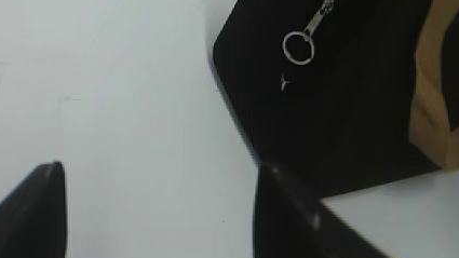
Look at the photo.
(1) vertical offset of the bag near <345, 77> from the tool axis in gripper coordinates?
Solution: Down: 51 millimeters
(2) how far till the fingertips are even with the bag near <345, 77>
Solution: 201 millimeters
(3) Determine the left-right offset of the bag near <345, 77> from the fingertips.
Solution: Right: 114 millimeters
